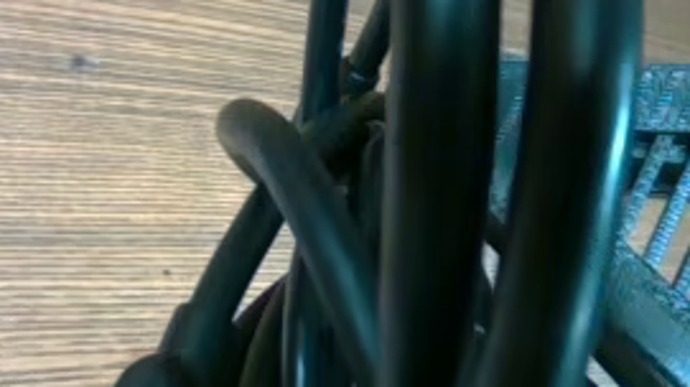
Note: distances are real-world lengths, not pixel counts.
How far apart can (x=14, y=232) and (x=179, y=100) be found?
75 mm

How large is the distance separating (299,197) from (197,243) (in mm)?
229

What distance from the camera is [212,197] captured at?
1.044 ft

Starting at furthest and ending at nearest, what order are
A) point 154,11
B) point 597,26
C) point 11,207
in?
point 154,11 > point 11,207 > point 597,26

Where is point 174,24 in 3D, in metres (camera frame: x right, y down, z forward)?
(-0.063, -0.064, 0.320)

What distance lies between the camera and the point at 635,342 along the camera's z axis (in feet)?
0.32

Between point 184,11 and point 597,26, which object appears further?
point 184,11

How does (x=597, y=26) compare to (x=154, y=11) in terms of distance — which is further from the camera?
(x=154, y=11)

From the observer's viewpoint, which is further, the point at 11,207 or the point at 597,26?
the point at 11,207

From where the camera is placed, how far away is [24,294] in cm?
28.5

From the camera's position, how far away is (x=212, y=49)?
32.6 cm

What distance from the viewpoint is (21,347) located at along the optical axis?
0.28 metres

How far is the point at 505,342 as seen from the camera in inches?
2.13

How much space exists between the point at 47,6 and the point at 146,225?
84 millimetres

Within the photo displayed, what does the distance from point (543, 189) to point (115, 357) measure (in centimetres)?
26.7

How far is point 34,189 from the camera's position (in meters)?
0.29

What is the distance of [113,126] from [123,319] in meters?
0.07

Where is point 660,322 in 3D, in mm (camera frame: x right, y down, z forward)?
(38, 15, 96)

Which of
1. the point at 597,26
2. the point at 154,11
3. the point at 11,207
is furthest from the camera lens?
the point at 154,11

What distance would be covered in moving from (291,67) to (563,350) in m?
0.29

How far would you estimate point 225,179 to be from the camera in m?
0.32

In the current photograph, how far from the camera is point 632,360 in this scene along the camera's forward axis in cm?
9.7

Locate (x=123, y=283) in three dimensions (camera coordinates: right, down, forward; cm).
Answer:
(-7.7, 3.2, 30.0)
